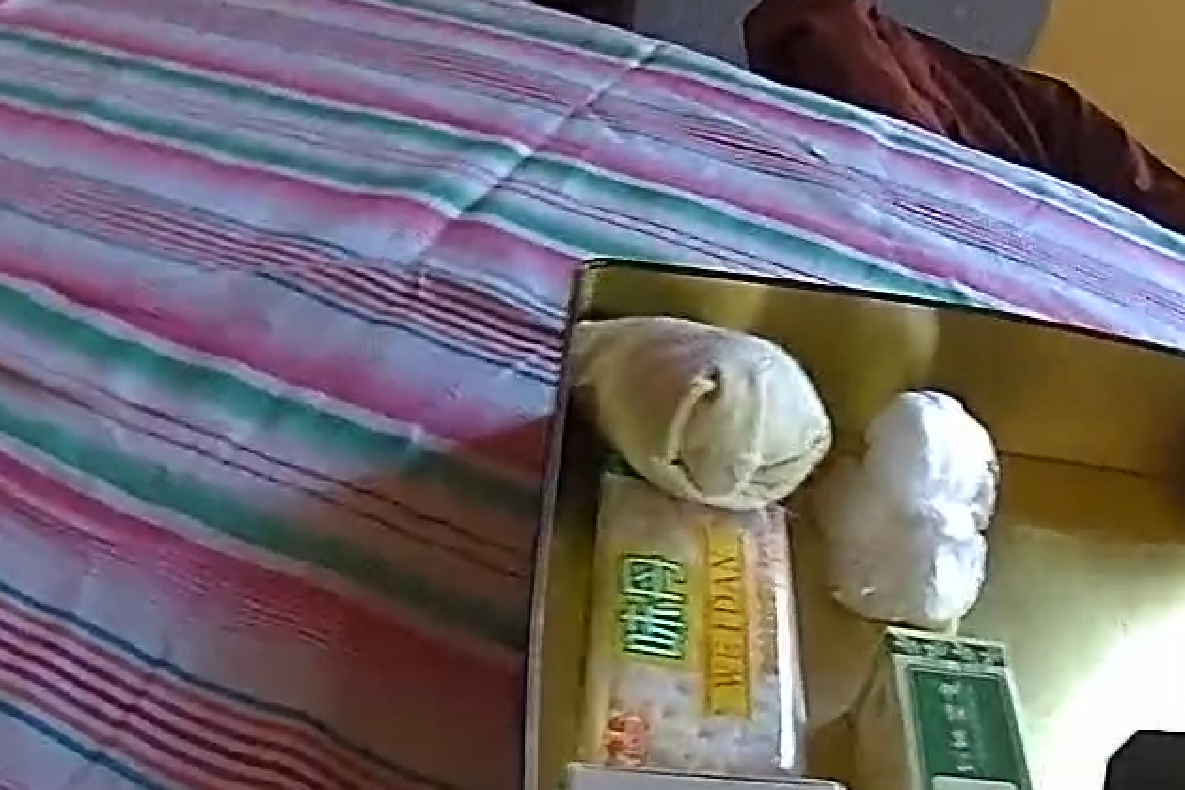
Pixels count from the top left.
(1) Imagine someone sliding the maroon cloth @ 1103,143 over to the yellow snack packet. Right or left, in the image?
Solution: left
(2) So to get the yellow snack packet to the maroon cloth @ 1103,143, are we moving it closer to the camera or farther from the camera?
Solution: farther
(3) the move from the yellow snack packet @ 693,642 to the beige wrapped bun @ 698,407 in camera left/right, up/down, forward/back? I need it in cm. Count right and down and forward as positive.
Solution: (0.2, -5.5, 1.1)
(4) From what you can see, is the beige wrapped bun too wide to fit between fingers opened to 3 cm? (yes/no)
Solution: Yes
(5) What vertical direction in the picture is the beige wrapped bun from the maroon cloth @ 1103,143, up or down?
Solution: down
